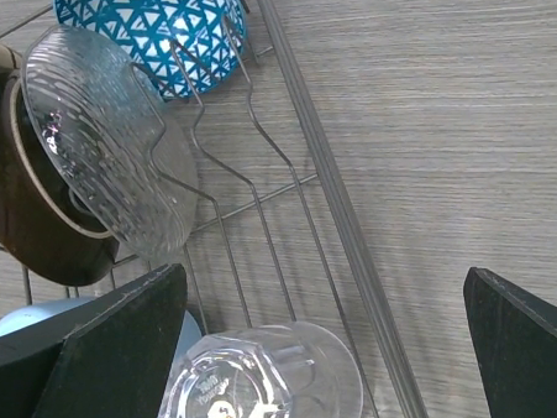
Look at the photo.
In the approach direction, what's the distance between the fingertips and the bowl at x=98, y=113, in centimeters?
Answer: 12.7 centimeters
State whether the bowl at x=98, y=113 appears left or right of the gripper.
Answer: left
